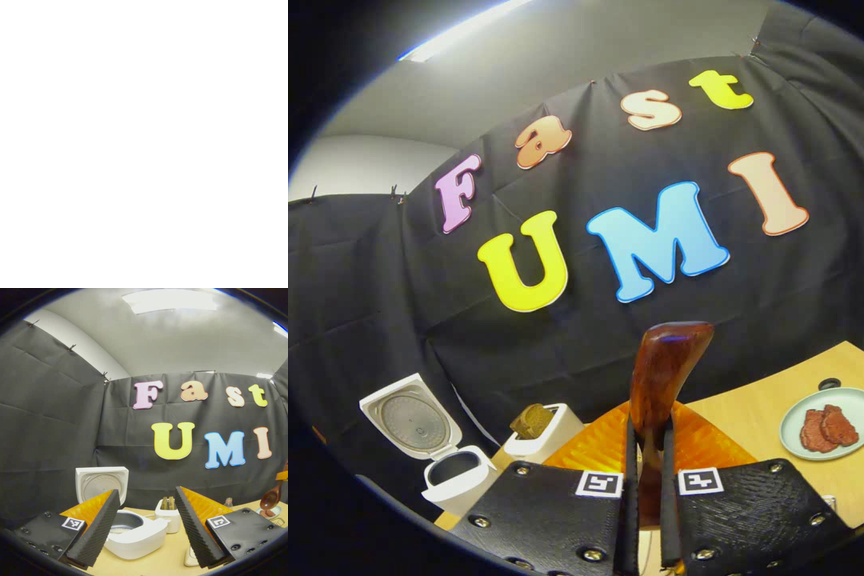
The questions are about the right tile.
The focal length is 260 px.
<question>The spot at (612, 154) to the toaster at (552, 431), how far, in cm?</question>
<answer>88.4</answer>
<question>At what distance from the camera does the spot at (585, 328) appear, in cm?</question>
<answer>79.1</answer>
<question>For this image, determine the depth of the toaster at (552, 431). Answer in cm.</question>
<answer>48.6</answer>
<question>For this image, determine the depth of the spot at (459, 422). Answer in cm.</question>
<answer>93.2</answer>
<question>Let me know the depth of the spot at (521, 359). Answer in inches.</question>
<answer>34.6</answer>
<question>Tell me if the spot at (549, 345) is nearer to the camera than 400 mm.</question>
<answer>No</answer>
